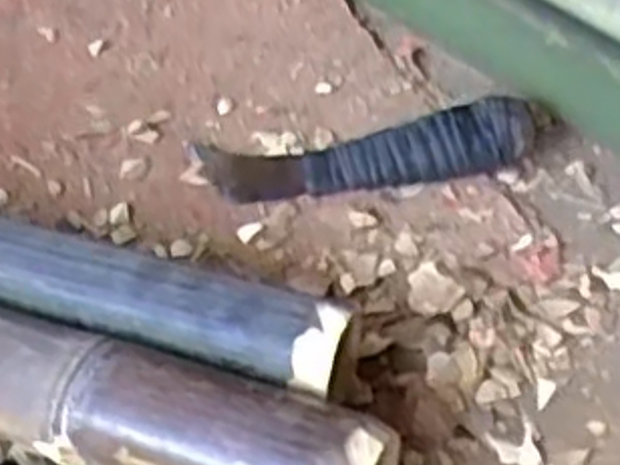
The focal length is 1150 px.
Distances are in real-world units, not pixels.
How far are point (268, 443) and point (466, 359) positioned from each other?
146mm

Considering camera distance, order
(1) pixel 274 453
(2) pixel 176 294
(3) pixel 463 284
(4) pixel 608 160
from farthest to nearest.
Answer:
(4) pixel 608 160, (3) pixel 463 284, (2) pixel 176 294, (1) pixel 274 453

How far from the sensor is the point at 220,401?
505mm

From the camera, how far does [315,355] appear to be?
53.0 centimetres

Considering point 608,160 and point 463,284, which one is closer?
point 463,284

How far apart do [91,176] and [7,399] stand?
0.213 metres

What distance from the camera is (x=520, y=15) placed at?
2.346ft

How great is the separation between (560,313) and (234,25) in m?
0.322

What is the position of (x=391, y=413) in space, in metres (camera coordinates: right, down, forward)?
(0.040, 0.090, 0.575)

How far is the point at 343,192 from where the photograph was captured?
26.64 inches

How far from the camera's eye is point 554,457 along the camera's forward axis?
56.2cm

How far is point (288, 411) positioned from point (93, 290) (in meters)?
0.126

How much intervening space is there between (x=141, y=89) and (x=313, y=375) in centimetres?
31.5

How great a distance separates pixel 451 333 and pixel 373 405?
6.1 cm

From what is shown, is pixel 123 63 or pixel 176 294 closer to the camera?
pixel 176 294

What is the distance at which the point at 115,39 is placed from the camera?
82.6cm

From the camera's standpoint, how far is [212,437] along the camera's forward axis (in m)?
0.495

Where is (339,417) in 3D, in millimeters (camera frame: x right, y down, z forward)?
(12, 80, 500)

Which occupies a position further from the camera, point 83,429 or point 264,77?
point 264,77

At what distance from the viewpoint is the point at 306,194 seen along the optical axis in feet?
2.221

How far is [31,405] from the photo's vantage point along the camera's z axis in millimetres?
525

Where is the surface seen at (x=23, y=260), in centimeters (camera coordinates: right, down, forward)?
(-14.7, 1.4, 58.2)

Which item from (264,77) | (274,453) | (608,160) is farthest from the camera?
(264,77)
